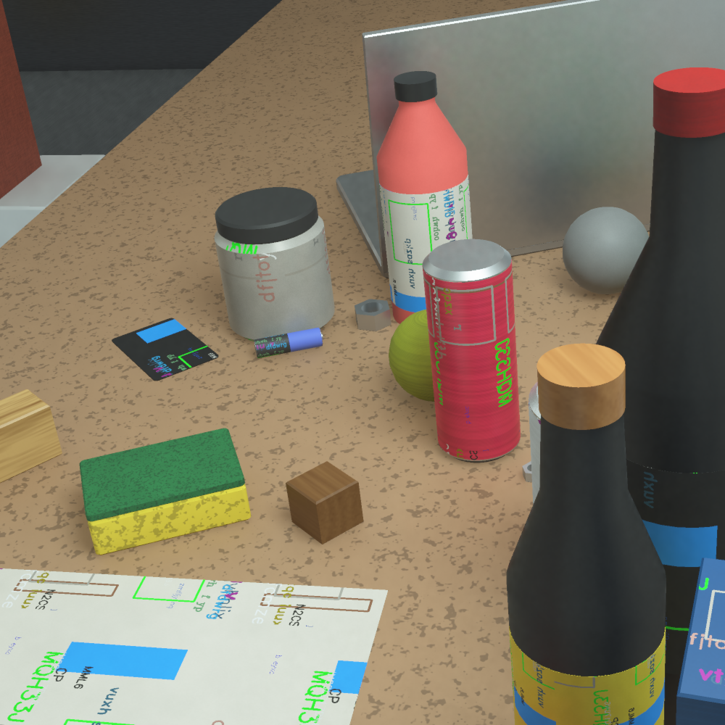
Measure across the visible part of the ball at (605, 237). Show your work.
Real size ≈ 6.5 cm
Edges: (581, 286), (620, 208)
Apparent size = sqrt((620 - 581)^2 + (286 - 208)^2) = 87 px
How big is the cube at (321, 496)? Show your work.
Real size ≈ 4.2 cm
Edges: (308, 470), (341, 533)
Apparent size = sqrt((341 - 308)^2 + (533 - 470)^2) = 71 px
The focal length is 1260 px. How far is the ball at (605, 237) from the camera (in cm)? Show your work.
Distance from the camera = focal length * real size / apparent size = 1260 * 6.5 / 87 = 94.1 cm
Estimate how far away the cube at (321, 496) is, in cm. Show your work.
Distance from the camera = focal length * real size / apparent size = 1260 * 4.2 / 71 = 74.5 cm
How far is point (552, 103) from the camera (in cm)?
97.1
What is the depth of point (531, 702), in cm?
48.8
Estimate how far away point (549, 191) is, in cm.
101.6
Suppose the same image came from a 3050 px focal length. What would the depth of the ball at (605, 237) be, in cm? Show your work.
Distance from the camera = focal length * real size / apparent size = 3050 * 6.5 / 87 = 227.9 cm
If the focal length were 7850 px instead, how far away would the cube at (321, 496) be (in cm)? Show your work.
Distance from the camera = focal length * real size / apparent size = 7850 * 4.2 / 71 = 464.4 cm
